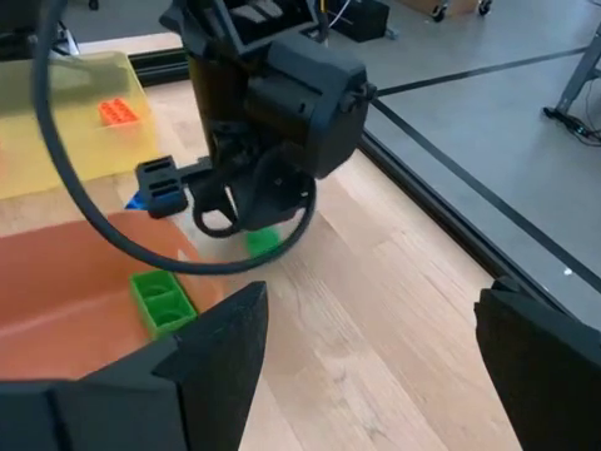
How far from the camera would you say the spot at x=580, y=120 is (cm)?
It's 225.5 centimeters away.
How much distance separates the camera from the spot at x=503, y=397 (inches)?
I'd estimate 3.4 inches.
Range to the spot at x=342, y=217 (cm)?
45.6 centimeters.
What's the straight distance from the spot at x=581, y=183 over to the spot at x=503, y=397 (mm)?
Roughly 2282 millimeters.
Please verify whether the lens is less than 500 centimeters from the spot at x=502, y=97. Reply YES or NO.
YES
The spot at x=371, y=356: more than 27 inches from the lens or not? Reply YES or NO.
NO
